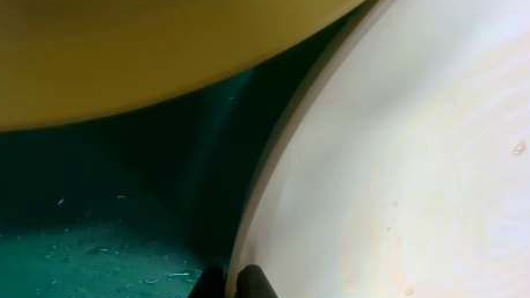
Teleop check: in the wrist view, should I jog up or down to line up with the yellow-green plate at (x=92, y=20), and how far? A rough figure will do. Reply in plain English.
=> In the gripper frame, the vertical correction needed to align with the yellow-green plate at (x=92, y=20) is 6 centimetres up.
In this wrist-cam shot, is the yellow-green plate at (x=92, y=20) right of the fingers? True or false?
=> false
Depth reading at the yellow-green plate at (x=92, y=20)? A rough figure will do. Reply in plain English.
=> The camera sees the yellow-green plate at (x=92, y=20) at a depth of 7 centimetres.
